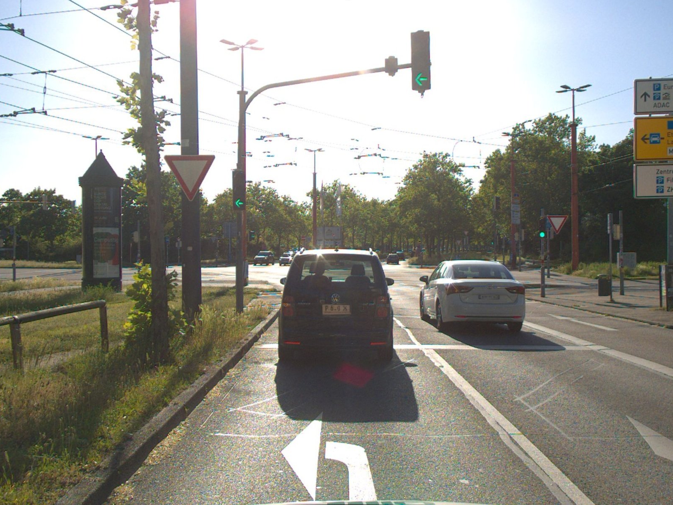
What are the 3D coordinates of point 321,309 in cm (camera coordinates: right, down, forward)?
(-21, 76, 950)

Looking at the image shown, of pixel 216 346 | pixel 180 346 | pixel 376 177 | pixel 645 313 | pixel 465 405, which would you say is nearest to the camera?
pixel 465 405

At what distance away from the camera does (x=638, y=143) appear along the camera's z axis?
19.4m

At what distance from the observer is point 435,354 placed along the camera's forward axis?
1078 centimetres

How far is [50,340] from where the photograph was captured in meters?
11.5

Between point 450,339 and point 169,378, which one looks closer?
point 169,378

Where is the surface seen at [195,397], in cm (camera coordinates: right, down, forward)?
(-144, 141, 695)

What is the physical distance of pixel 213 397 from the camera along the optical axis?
24.4 feet

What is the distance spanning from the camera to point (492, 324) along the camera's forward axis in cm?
1407

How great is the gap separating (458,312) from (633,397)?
5.99 metres

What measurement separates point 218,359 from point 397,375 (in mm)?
2346

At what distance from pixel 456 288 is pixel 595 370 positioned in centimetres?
445

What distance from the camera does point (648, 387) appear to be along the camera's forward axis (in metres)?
8.12

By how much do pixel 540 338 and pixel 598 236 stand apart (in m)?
63.3

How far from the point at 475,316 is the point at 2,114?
551 inches

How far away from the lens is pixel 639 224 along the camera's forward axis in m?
69.7

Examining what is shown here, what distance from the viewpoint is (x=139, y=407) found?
6.20m

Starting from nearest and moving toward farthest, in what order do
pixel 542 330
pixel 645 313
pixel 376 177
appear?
pixel 542 330 → pixel 645 313 → pixel 376 177

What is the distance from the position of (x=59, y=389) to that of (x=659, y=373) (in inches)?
294

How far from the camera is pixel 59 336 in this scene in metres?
12.3

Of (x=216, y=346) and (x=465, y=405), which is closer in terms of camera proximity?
(x=465, y=405)

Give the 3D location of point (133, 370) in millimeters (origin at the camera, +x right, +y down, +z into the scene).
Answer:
(-2312, 1284, 7781)
